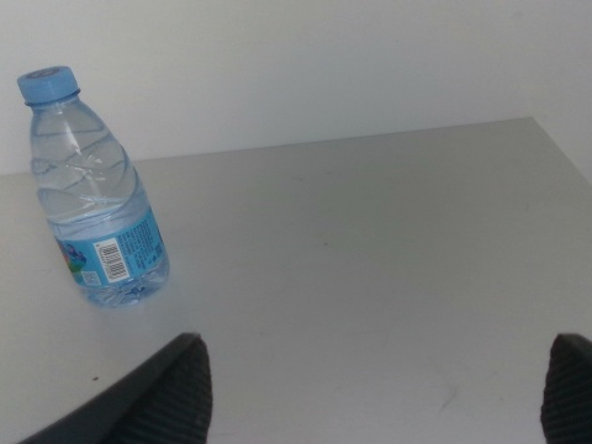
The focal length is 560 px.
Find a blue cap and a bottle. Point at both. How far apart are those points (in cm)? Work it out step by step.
Blue cap: at (47, 85), depth ≈ 33.3 cm
Bottle: at (91, 190), depth ≈ 35.7 cm
Offset across the image ≈ 6.3 cm
Depth offset = 35.7 - 33.3 = 2.4 cm
Distance = sqrt(offset across the image^2 + depth offset^2) = sqrt(6.3^2 + 2.4^2) = 6.7 cm
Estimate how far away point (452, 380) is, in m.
0.314
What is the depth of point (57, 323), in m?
0.393
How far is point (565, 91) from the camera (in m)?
0.610
